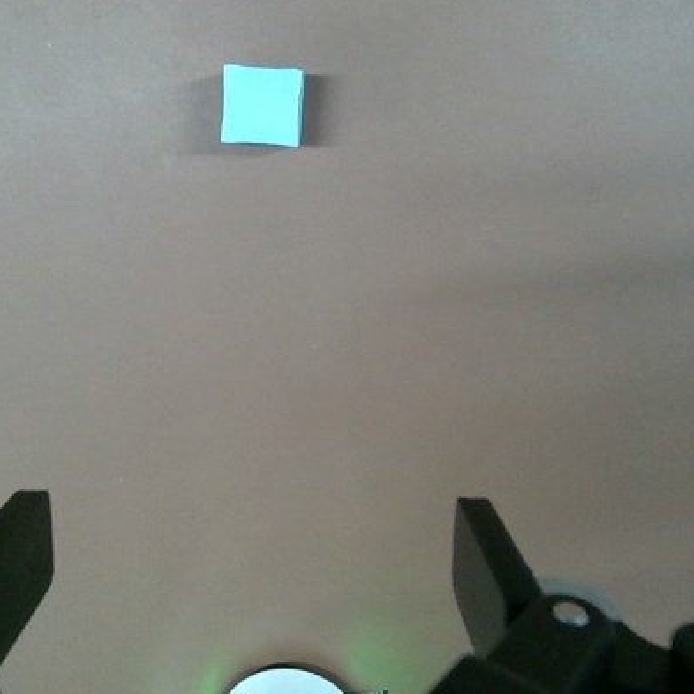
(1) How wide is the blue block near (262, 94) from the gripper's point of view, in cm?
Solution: 5.9
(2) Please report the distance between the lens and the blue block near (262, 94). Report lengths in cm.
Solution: 52.9
